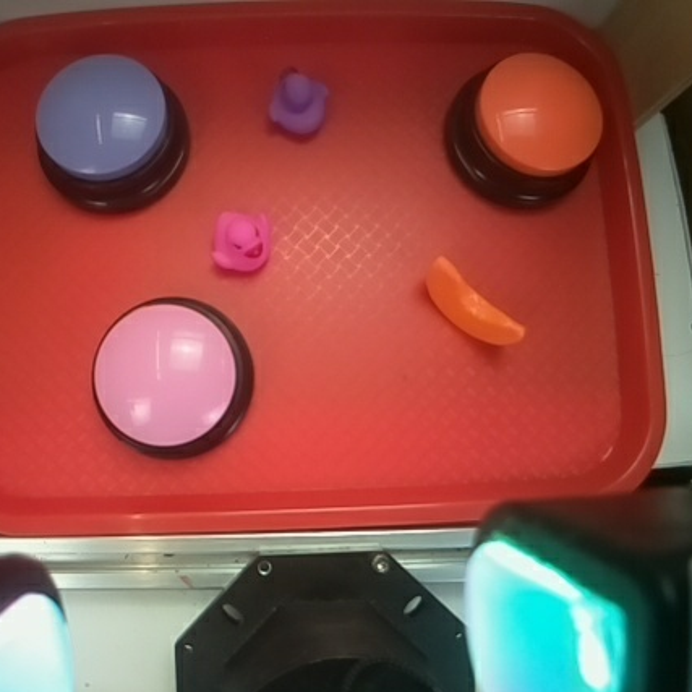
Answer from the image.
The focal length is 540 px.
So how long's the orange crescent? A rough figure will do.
59 millimeters
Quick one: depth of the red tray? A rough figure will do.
301 millimeters
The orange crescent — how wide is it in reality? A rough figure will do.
22 millimeters
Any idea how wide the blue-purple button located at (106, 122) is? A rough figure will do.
73 millimeters
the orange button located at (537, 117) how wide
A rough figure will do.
73 millimeters
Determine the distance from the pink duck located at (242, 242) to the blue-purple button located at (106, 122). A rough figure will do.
97 millimeters
